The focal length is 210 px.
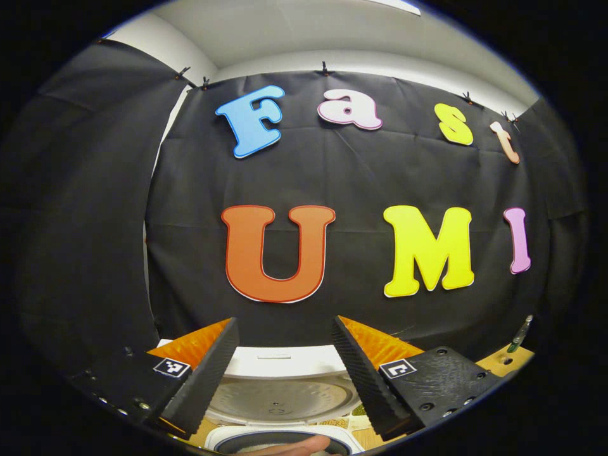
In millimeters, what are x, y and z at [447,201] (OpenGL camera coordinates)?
(517, 110, -588)

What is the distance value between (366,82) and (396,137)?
37.9 cm

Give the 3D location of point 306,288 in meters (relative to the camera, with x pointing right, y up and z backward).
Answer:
(0.009, -0.195, -0.550)

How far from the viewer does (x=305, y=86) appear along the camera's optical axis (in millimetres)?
674

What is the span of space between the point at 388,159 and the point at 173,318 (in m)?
0.954

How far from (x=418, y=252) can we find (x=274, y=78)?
998mm

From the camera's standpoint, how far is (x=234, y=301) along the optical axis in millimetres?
536

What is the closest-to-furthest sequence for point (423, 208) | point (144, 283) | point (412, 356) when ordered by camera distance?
point (412, 356) < point (144, 283) < point (423, 208)

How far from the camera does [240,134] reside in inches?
25.40

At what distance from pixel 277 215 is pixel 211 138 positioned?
1.450 ft

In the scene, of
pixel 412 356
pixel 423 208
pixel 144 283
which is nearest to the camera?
pixel 412 356

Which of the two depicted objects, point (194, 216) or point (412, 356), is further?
point (194, 216)

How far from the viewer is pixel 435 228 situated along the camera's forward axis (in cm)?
57.5

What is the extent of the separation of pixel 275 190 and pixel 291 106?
0.411 metres

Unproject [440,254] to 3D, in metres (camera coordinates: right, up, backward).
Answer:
(0.454, -0.097, -0.556)

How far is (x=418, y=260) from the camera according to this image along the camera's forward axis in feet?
1.829

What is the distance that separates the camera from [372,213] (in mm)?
593

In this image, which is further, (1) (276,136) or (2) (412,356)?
(1) (276,136)

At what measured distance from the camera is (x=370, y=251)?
571mm

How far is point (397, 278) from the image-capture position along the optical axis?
55.1 centimetres

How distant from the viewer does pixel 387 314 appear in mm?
529

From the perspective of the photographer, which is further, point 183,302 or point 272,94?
point 272,94

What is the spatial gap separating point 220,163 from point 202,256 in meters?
0.366
